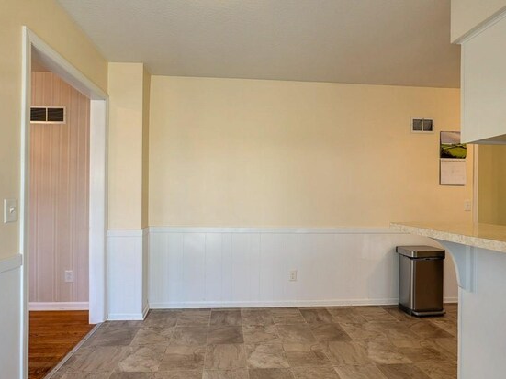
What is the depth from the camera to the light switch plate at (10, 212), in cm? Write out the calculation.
Edge pixels: (10, 198), (9, 222)
Physical size parallel to the image plane ≈ 12.8 cm
Apparent size = √((10 - 9)² + (222 - 198)²) = 24 px
Focal length ≈ 280 px
Depth = focal length · physical size / apparent size = 280 · 12.8 / 24 = 149.3 cm
